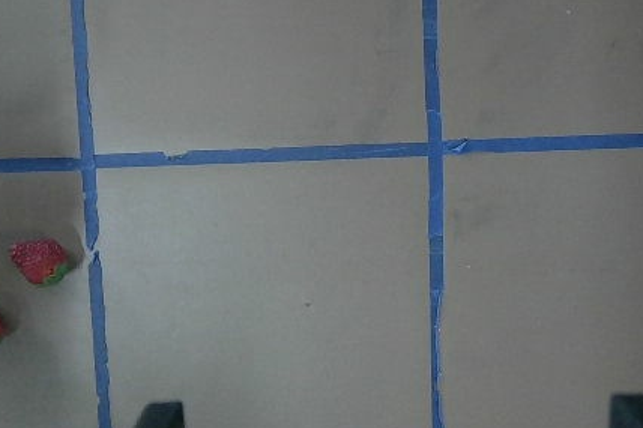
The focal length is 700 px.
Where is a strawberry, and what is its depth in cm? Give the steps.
Pixel: (42, 262)
Opposite edges: (40, 239), (40, 284)
Span in pixels = 284 − 239 = 45 px
True span ≈ 3.0 cm
Distance = focal length × true span ÷ span in pixels = 700 × 3.0 ÷ 45 = 46.7 cm
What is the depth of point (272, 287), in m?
0.50
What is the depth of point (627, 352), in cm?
49.8
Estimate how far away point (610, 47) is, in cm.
47.5
